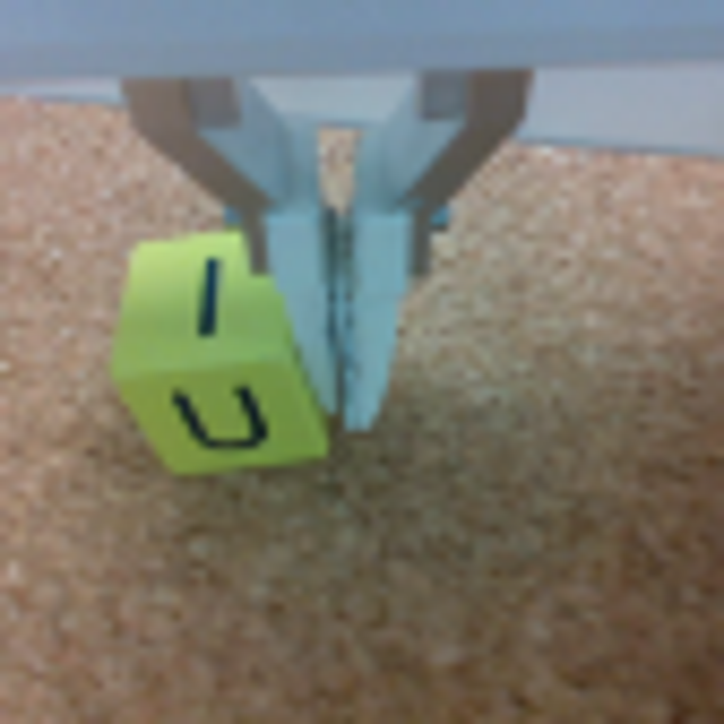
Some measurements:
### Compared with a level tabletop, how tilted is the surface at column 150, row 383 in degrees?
Approximately 88°.

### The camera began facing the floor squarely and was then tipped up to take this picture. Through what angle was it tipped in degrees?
Approximately 38°.

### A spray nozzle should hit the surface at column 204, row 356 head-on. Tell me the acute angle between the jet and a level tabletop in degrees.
Approximately 78°.

